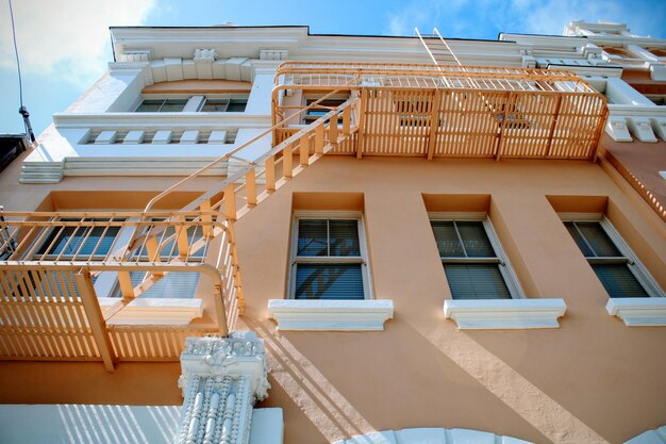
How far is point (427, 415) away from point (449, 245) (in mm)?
3139

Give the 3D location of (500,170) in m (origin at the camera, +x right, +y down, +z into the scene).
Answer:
(2.81, -0.86, 7.76)

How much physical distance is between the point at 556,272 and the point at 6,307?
20.1 ft

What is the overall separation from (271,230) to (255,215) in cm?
40

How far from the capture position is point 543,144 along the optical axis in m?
8.01

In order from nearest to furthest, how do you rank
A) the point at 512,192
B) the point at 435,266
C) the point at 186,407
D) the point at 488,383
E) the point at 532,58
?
the point at 186,407, the point at 488,383, the point at 435,266, the point at 512,192, the point at 532,58

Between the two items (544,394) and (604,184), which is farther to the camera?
(604,184)

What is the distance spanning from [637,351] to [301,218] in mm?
4683

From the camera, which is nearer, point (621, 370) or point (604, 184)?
point (621, 370)

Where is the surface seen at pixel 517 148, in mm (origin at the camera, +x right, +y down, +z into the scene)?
(3203, -1274, 8023)

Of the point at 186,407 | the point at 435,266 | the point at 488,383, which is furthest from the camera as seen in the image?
the point at 435,266

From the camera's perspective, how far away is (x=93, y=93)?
995 cm

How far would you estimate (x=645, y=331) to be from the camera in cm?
516

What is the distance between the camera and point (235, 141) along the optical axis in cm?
841

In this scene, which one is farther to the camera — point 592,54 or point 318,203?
point 592,54

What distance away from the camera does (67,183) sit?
7.45 meters

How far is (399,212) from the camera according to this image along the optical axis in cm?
678

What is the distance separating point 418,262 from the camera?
5.95 metres

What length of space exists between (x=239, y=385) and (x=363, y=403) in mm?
1195

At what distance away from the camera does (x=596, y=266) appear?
6.64 meters

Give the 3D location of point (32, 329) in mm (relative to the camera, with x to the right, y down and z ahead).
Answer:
(-2923, 1045, 4496)

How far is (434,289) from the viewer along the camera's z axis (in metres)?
5.61

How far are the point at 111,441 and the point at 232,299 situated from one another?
170cm
